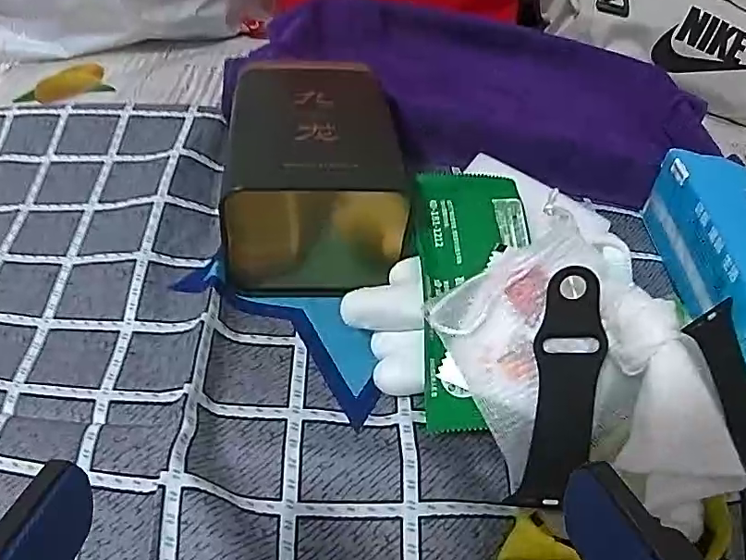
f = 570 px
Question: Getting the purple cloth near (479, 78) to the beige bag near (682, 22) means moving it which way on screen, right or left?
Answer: Right.

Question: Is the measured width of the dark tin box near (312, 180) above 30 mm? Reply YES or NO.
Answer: YES.

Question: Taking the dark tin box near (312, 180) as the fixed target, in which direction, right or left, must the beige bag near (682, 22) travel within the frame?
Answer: Left.

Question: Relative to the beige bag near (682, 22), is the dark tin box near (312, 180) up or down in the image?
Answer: Down.

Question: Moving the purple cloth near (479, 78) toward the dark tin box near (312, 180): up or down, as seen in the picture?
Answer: Down.

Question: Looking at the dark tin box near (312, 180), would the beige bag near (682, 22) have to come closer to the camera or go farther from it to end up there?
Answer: Closer.

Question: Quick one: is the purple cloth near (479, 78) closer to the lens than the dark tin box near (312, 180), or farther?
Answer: Farther.

